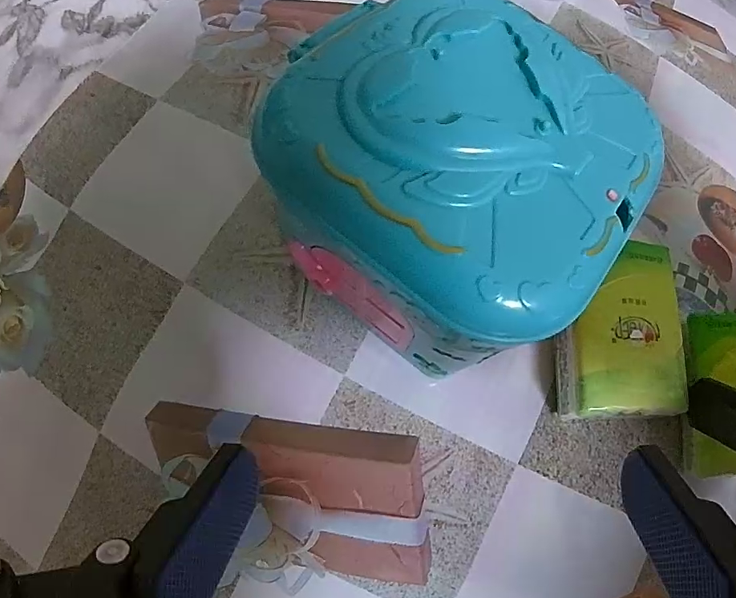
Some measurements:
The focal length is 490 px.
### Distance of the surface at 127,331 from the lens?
16.2 cm

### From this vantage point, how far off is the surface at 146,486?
14.6 cm

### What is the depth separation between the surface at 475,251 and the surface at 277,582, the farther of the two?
5.4 cm

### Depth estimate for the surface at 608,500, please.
15.2 cm

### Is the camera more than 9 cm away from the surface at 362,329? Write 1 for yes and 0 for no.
1

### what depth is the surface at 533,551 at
14.6 cm

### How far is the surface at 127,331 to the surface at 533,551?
16.2 cm

